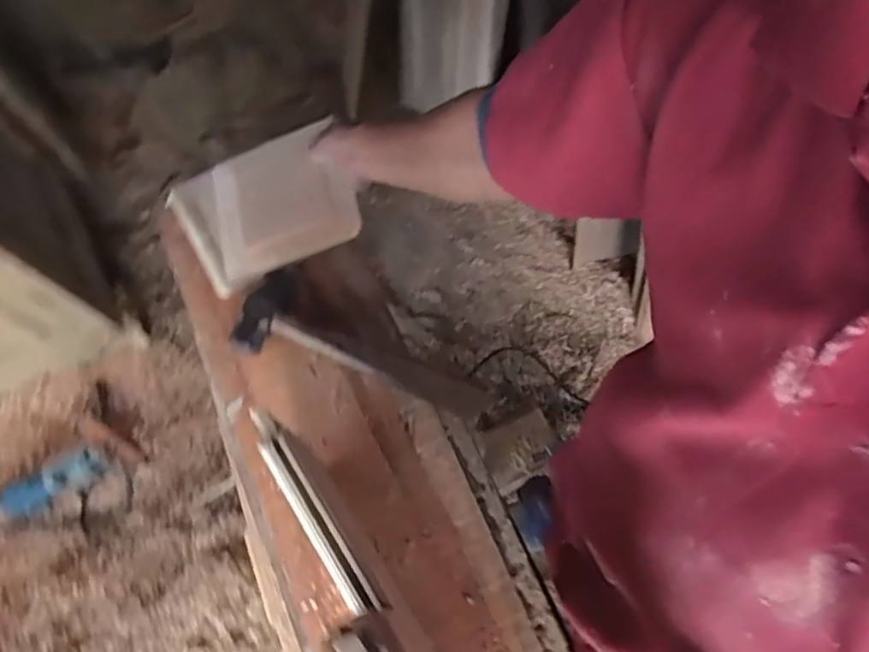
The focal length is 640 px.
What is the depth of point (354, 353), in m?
0.699
